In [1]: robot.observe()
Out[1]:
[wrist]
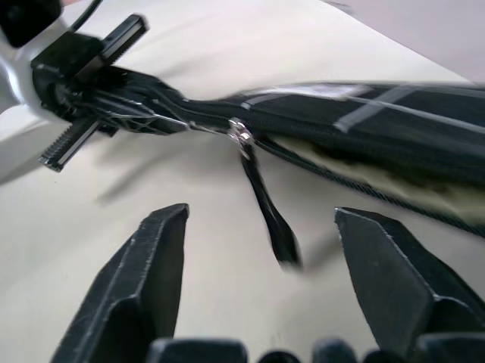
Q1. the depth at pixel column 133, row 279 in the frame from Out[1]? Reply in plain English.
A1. Measured from the camera, pixel column 133, row 279 in the frame from Out[1] is 2.4 inches away.

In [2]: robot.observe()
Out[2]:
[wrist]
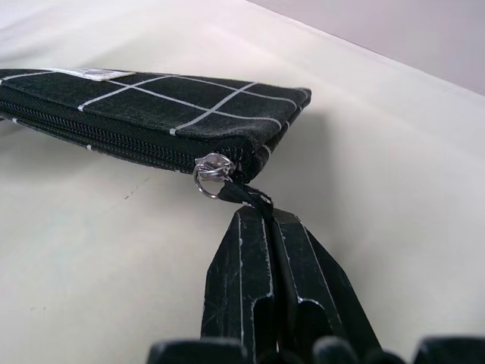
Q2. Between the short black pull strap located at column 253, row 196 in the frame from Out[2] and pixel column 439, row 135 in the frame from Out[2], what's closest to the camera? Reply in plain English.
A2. Out of the short black pull strap located at column 253, row 196 in the frame from Out[2] and pixel column 439, row 135 in the frame from Out[2], closest to the camera is the short black pull strap located at column 253, row 196 in the frame from Out[2].

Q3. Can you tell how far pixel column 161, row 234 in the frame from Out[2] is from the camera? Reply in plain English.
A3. The depth of pixel column 161, row 234 in the frame from Out[2] is 6.9 inches.

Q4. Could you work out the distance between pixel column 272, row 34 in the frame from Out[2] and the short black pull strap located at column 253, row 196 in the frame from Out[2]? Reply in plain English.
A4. From pixel column 272, row 34 in the frame from Out[2] to the short black pull strap located at column 253, row 196 in the frame from Out[2] it is 9.8 inches.

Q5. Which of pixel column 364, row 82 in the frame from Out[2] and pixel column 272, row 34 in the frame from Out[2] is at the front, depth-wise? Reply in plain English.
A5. Of pixel column 364, row 82 in the frame from Out[2] and pixel column 272, row 34 in the frame from Out[2], the one in front from the camera's view is pixel column 364, row 82 in the frame from Out[2].

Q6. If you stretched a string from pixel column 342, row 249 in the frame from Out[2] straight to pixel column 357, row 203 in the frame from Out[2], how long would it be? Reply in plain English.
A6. The actual distance between pixel column 342, row 249 in the frame from Out[2] and pixel column 357, row 203 in the frame from Out[2] is close to 1.3 inches.

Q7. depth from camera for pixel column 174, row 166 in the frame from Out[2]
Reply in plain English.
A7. Pixel column 174, row 166 in the frame from Out[2] sits 4.1 inches from the camera.

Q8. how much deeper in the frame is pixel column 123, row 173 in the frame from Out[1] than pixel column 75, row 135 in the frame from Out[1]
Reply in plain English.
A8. From the camera, pixel column 123, row 173 in the frame from Out[1] is more distant than pixel column 75, row 135 in the frame from Out[1] by 1.4 inches.

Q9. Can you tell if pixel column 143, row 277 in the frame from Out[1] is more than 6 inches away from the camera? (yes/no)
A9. No.

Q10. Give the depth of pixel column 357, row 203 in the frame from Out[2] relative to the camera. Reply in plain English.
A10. The depth of pixel column 357, row 203 in the frame from Out[2] is 7.0 inches.

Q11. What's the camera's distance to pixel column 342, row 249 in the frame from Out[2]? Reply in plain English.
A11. Seen from the camera, pixel column 342, row 249 in the frame from Out[2] lies at a depth of 6.4 inches.

